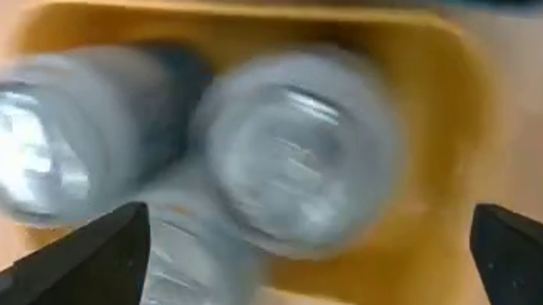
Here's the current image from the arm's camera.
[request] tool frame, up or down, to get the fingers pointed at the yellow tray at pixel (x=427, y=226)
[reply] Down.
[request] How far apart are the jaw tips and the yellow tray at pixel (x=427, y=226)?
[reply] 18.7 cm.
